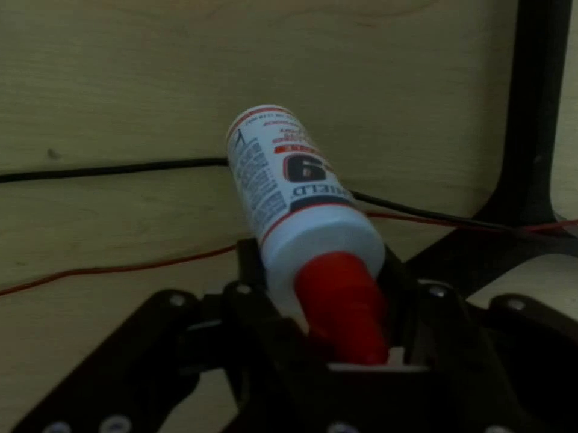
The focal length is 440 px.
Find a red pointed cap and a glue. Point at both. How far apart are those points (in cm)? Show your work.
Red pointed cap: at (340, 296), depth ≈ 13.2 cm
Glue: at (318, 238), depth ≈ 14.1 cm
Offset in the image plane ≈ 1.8 cm
Depth offset = 14.1 - 13.2 = 0.9 cm
Straight-line distance = sqrt(offset in the image plane^2 + depth offset^2) = sqrt(1.8^2 + 0.9^2) = 2.0 cm
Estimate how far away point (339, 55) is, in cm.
24.3
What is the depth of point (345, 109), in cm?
26.1
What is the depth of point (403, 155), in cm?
28.5
